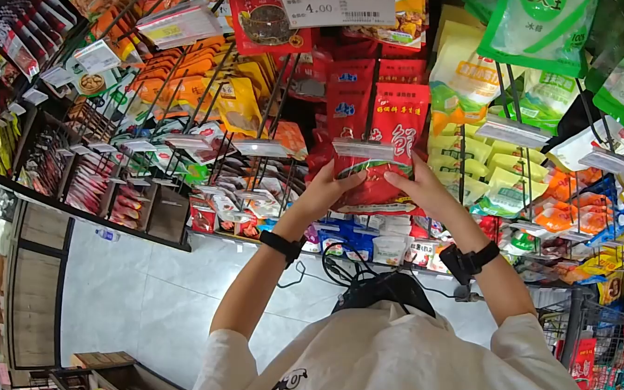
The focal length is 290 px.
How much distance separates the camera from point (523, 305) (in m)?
0.30

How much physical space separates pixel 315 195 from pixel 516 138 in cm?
29.8

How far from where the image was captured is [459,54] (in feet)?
1.17

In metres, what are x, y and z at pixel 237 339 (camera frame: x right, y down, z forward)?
(-0.103, 0.191, 0.339)

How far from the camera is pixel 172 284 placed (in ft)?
5.09

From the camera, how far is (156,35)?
0.21m

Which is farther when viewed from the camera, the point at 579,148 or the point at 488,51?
the point at 579,148

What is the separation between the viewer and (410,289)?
1.641 feet

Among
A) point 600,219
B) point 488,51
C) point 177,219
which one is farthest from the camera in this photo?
point 177,219

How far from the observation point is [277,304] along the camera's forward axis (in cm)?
140.9

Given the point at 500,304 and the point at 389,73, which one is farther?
the point at 389,73

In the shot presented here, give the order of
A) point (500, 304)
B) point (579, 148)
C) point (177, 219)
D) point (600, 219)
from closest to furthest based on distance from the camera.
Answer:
point (500, 304), point (579, 148), point (600, 219), point (177, 219)

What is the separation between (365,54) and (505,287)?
479 mm

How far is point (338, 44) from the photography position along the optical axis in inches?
20.75

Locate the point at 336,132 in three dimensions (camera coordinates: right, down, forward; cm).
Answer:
(3.9, -10.0, 44.7)

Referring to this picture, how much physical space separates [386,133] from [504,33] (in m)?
0.26

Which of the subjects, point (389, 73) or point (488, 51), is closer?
point (488, 51)

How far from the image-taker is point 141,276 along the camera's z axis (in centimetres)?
163.3

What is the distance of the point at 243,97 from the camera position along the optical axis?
54.6 centimetres

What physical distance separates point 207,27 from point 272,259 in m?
0.32

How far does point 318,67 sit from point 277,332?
1272 millimetres

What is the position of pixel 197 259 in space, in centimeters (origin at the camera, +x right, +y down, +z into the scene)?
(-68.8, 37.0, 158.7)

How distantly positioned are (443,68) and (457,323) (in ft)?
4.31
